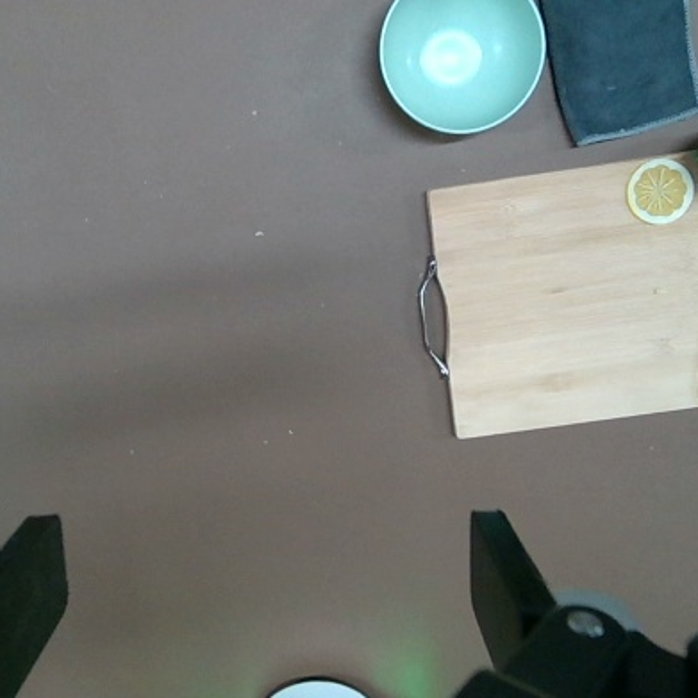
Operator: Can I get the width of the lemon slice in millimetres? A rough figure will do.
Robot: 59 mm.
